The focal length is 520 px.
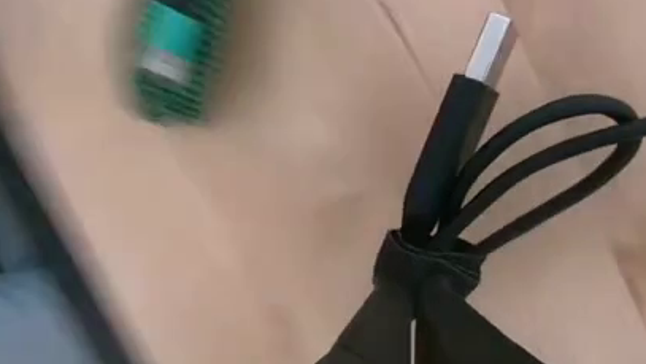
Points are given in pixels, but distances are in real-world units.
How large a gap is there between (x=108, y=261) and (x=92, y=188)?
2.4cm

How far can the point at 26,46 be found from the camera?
16.8cm

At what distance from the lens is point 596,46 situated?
0.388ft

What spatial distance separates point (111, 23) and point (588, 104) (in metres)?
0.132

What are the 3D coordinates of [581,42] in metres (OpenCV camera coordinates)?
(0.061, -0.033, 0.119)

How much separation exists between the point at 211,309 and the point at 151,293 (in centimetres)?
2.2

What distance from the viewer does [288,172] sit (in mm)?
147

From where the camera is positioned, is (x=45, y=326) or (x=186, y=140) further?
(x=45, y=326)

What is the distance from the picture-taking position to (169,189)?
160 millimetres

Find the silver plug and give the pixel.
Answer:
[489,45]

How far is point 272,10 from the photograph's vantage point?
0.141 meters

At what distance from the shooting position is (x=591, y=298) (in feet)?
0.416

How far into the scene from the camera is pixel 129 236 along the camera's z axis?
0.549 feet

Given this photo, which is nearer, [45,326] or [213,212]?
[213,212]

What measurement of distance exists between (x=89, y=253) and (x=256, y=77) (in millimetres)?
83

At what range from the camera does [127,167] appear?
163 millimetres

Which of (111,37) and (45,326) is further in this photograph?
(45,326)

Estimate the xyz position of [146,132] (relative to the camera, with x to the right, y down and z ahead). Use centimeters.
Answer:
(-5.3, -1.5, 15.9)
